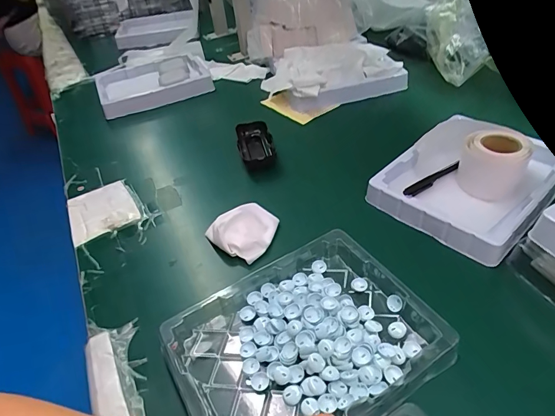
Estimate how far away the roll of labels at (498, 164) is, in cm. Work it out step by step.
Endpoints: (458, 162), (529, 162)
True size ≈ 8.6 cm
Apparent size = 529 − 458 = 71 px
Focal length ≈ 390 px
Distance from the camera = focal length × true size / apparent size = 390 × 8.6 / 71 = 47.2 cm
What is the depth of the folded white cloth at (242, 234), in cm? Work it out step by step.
Endpoints: (217, 216), (266, 250)
True size ≈ 7.2 cm
Apparent size = √((266 − 217)² + (250 − 216)²) = 60 px
Distance from the camera = focal length × true size / apparent size = 390 × 7.2 / 60 = 46.8 cm
